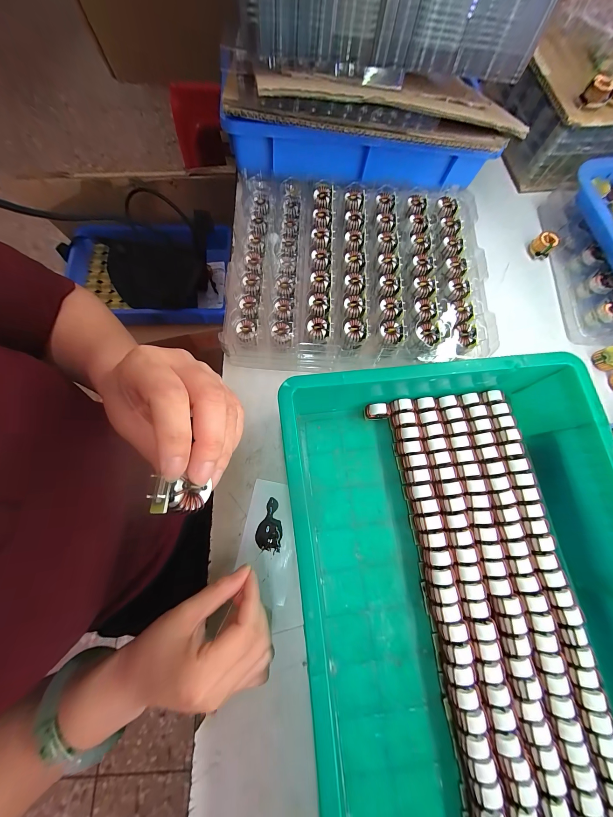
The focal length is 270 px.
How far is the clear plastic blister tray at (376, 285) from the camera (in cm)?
32.9
